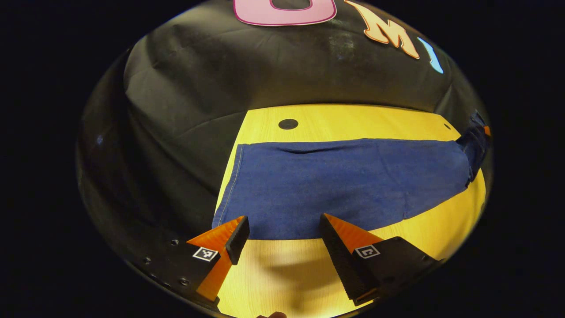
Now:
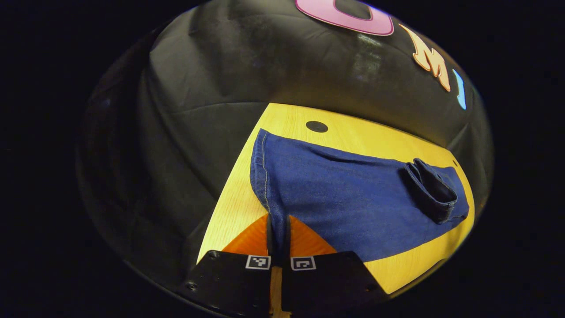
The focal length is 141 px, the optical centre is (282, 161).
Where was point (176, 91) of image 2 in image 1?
[166, 120]
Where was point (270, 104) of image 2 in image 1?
[248, 112]
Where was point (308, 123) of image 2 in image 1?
[280, 123]
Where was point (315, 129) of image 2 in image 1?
[287, 127]
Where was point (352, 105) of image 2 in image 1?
[319, 95]
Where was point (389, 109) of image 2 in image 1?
[358, 89]
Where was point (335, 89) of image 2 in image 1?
[298, 85]
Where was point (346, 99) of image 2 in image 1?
[312, 91]
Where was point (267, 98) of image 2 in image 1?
[244, 107]
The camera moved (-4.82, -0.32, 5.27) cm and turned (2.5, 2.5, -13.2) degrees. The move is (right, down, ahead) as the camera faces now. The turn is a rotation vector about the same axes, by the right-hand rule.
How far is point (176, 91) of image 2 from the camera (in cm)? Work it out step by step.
Same point in image 1: (166, 120)
Lens distortion: too large to triangulate
Depth by eye ≈ 21.9 cm
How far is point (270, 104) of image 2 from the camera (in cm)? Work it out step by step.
Same point in image 1: (248, 112)
Lens distortion: too large to triangulate
Depth by eye ≈ 32.9 cm
